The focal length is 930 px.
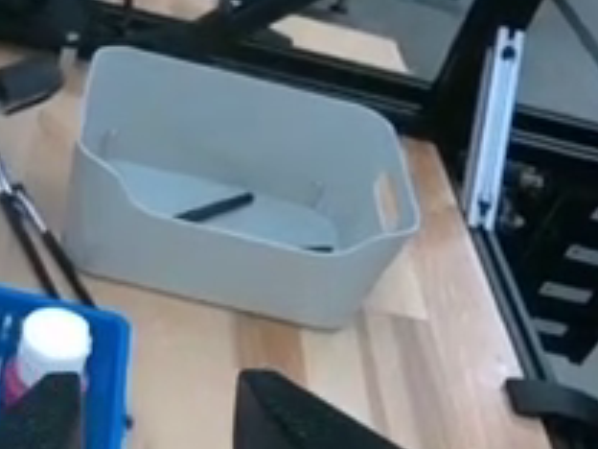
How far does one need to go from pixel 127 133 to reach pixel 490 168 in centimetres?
28.1

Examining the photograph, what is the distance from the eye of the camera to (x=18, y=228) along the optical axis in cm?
53.6

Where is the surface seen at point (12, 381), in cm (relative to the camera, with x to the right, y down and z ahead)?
(-11.1, 6.1, 34.8)

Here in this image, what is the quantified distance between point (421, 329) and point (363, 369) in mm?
65

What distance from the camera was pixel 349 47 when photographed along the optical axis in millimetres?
902

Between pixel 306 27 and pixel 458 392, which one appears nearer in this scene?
pixel 458 392

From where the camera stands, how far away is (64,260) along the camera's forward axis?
527 millimetres

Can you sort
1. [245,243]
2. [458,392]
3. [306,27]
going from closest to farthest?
[245,243]
[458,392]
[306,27]

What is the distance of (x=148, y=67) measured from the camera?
0.587m

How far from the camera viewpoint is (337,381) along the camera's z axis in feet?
1.765

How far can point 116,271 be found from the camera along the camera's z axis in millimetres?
526

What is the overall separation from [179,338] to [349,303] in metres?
0.101

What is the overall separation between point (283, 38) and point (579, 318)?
0.371 meters

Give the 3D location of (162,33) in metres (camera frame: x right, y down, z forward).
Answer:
(-0.110, -0.152, 0.741)

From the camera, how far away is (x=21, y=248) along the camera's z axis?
1.729ft

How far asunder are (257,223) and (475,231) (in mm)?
177

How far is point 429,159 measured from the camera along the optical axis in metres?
0.787

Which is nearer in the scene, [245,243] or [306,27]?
[245,243]

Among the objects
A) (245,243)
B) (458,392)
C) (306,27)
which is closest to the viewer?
(245,243)

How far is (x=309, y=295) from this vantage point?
0.545 meters

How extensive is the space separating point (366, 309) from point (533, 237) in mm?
316

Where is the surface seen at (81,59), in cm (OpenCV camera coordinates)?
(-17.2, -13.1, 72.4)
